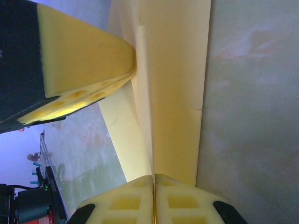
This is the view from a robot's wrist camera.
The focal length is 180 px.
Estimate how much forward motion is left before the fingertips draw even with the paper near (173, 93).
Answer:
Something like 1.4 centimetres.
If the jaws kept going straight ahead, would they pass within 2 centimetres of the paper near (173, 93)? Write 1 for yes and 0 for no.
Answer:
0
